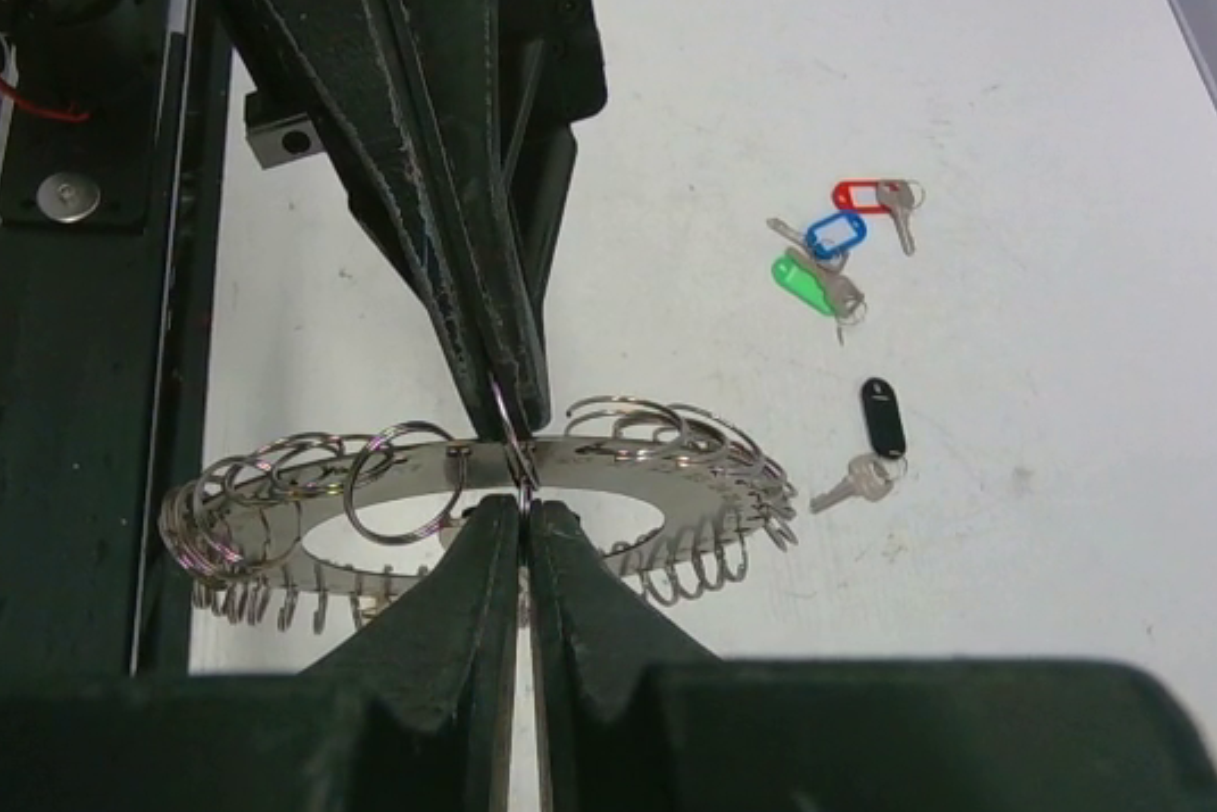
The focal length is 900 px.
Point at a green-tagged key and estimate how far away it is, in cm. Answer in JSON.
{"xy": [788, 271], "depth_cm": 52.6}
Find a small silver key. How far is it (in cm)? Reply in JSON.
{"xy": [870, 478], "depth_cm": 48.3}
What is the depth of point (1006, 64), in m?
0.637
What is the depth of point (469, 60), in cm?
13.8
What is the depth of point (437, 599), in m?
0.099
